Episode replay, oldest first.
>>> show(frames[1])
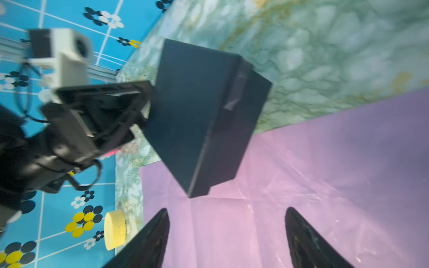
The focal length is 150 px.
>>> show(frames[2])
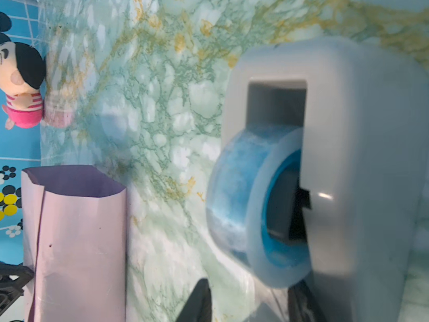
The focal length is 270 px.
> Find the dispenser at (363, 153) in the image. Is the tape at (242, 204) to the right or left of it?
left
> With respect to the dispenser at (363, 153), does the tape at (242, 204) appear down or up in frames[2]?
down
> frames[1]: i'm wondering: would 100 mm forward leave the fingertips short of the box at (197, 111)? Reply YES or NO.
NO
